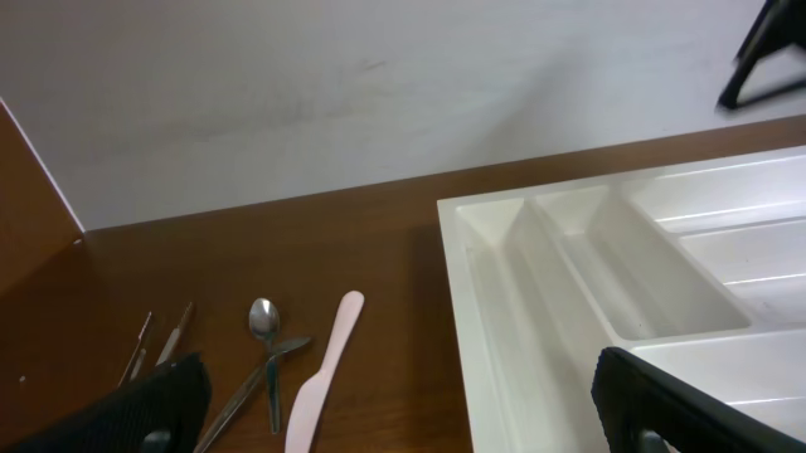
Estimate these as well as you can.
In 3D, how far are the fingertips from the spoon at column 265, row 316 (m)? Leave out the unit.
0.304
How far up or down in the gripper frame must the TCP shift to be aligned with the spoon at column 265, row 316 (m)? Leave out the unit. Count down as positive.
0.162
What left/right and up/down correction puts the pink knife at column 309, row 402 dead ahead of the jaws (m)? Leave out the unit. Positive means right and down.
[-0.070, 0.176]
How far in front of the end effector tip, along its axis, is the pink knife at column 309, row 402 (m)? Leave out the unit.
0.143
